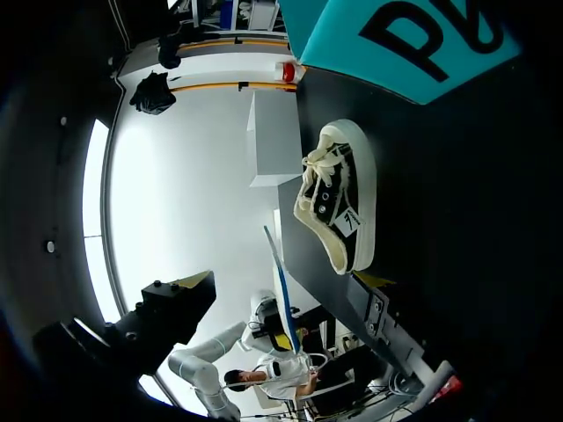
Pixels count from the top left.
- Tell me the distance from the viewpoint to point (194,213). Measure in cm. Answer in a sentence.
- The camera sees point (194,213) at a depth of 153.7 cm.
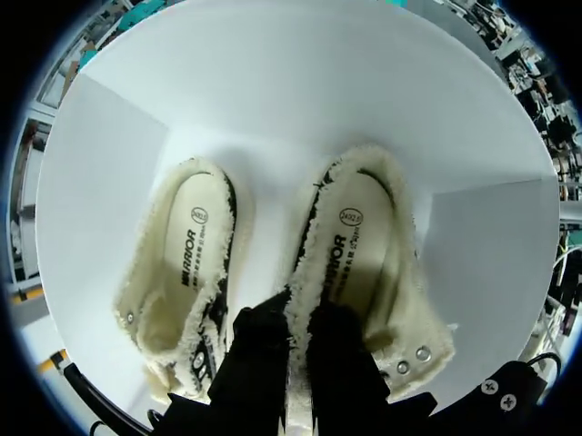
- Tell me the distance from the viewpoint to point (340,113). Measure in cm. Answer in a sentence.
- The camera sees point (340,113) at a depth of 9.6 cm.
